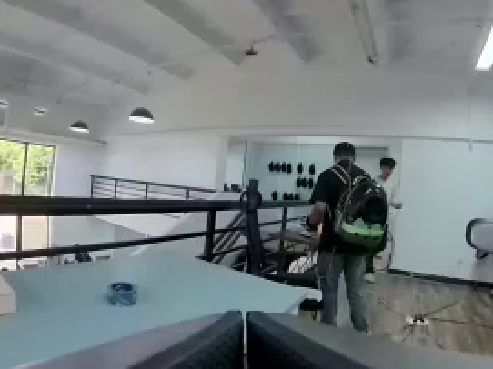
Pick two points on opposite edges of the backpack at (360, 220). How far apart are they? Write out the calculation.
Actual size ≈ 50.4 cm
Endpoints: (360, 175), (360, 246)
Size in pixels = 246 − 175 = 71 px
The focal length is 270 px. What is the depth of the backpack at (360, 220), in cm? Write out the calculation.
Depth = focal length × actual size / size in pixels = 270 × 50.4 / 71 = 191.7 cm
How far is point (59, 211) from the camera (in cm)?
103.1
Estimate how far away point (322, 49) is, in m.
4.442
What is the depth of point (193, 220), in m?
3.679
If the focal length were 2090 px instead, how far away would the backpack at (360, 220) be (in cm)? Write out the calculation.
Depth = focal length × actual size / size in pixels = 2090 × 50.4 / 71 = 1483.6 cm
